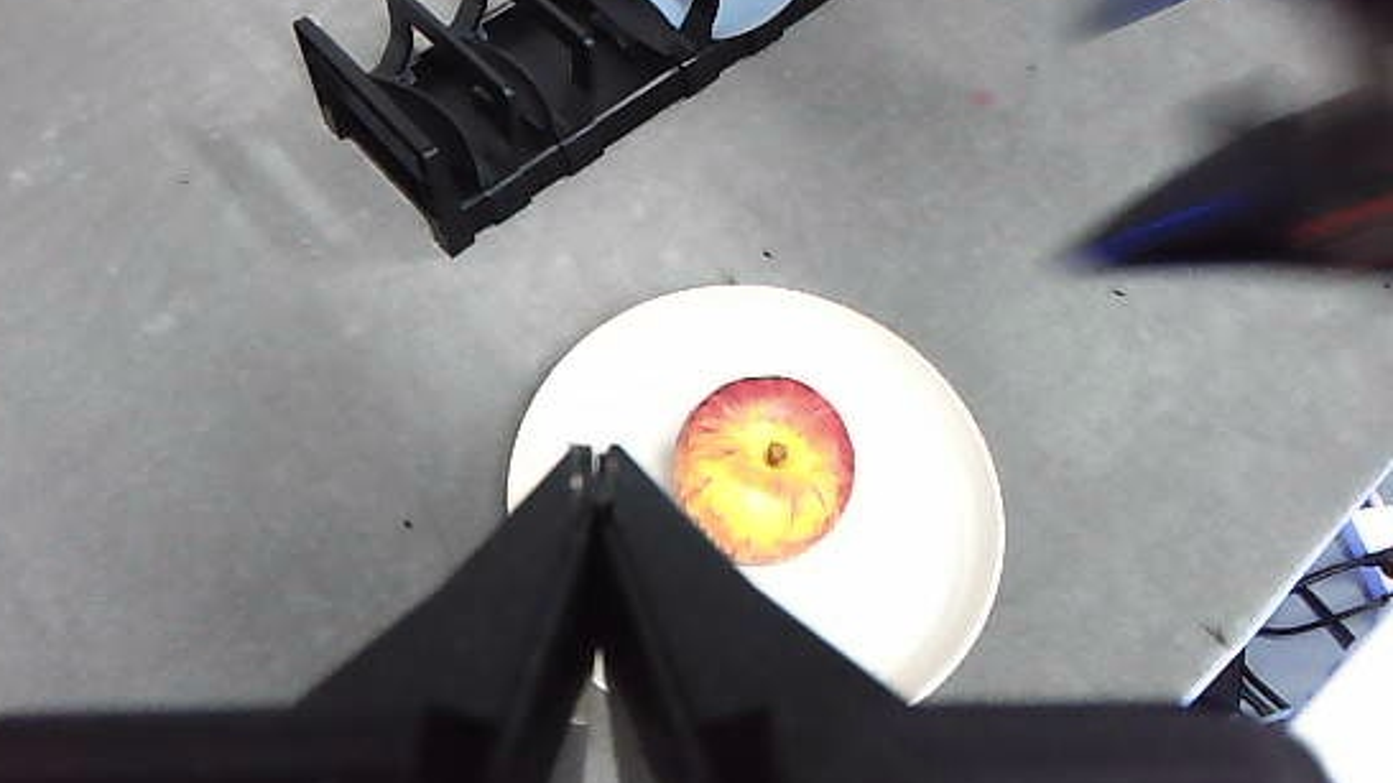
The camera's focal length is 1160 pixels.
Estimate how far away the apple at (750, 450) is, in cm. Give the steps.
Actual span ≈ 7.2 cm
Edges: (702, 402), (830, 530)
Span in the image = √((830 - 702)² + (530 - 402)²) = 181 px
Distance from the camera = focal length · actual span / span in the image = 1160 · 7.2 / 181 = 46.1 cm
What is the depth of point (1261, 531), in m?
0.485
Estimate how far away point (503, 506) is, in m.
0.508
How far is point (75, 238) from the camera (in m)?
0.605
